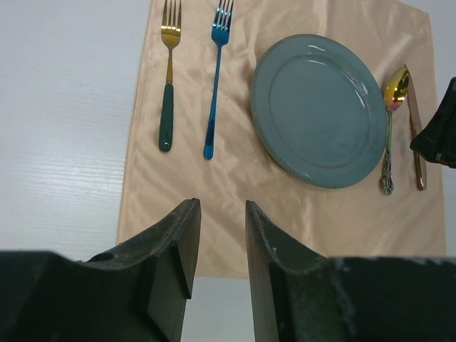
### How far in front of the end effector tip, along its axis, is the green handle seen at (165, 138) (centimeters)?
About 14.4 cm.

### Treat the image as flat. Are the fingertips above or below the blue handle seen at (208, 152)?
Below.

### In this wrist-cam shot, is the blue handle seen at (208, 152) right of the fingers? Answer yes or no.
No.

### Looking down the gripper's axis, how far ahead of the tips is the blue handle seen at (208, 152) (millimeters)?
About 145 mm.

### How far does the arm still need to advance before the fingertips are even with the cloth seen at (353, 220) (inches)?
About 4.4 in.

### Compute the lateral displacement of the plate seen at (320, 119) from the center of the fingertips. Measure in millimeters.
127 mm right.

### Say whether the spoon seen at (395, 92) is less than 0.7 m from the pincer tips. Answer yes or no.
Yes.

